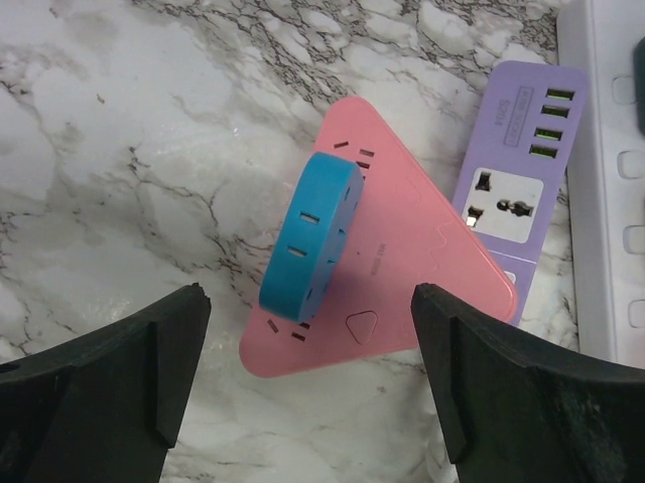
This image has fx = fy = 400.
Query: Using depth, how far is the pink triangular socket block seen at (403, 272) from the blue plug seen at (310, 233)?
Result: 0.064 m
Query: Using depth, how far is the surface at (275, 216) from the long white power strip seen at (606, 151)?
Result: 0.188 m
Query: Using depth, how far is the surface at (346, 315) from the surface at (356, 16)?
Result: 0.176 m
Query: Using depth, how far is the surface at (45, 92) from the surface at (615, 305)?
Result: 0.339 m
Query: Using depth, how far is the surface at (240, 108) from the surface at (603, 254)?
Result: 0.221 m
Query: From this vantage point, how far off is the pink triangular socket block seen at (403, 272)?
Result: 0.183 m
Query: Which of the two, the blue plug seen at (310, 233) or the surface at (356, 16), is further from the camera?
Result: the surface at (356, 16)
